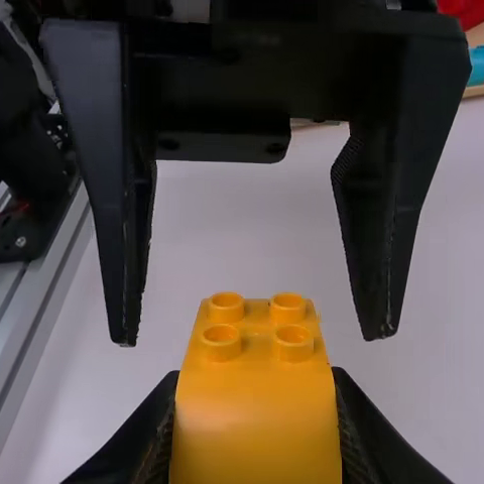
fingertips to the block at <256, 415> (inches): 0.8
